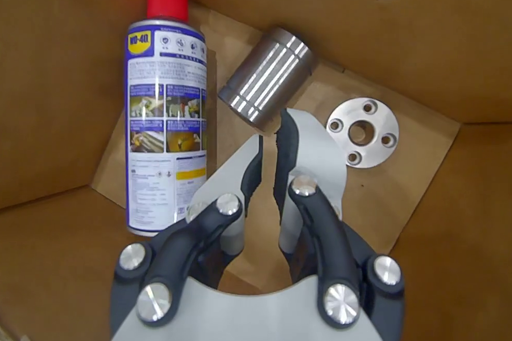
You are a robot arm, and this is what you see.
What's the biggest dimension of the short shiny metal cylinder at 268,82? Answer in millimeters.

Maybe 73 mm.

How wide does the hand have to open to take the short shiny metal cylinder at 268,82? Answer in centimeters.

Maybe 4.7 cm.

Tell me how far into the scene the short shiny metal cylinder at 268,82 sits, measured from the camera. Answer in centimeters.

It's 18.3 cm away.

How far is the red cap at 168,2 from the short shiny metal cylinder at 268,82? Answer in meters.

Roughly 0.104 m in a straight line.

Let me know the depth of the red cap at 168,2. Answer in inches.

It's 7.6 in away.

